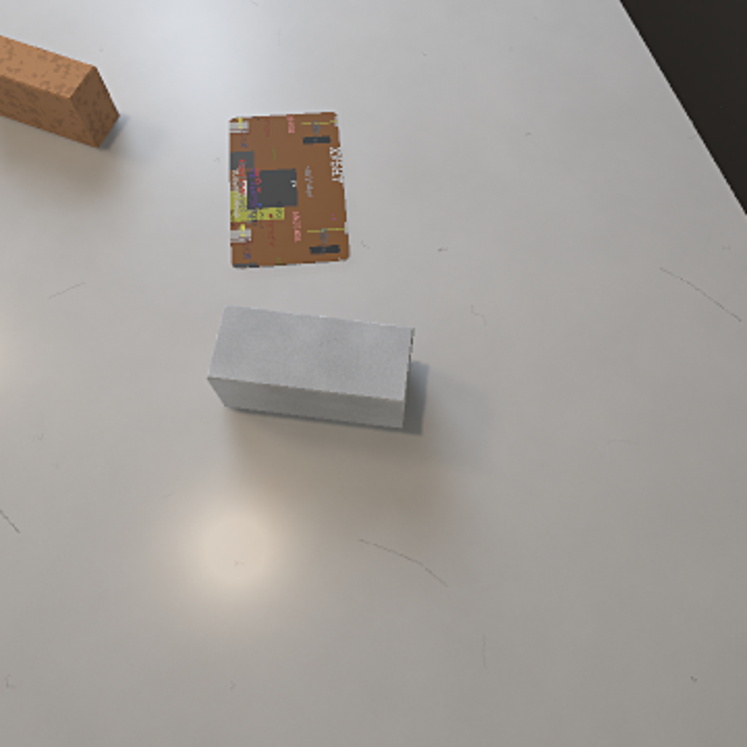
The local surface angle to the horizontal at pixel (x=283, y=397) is 89 degrees.
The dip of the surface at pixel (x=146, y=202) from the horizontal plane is 0 degrees.
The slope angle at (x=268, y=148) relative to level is 0 degrees.
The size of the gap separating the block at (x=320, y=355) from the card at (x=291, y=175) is 3.5 cm.
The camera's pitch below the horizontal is 69 degrees.
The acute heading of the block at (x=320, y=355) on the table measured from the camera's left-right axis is 8 degrees.
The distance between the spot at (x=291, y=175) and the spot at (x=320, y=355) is 11.5 cm.
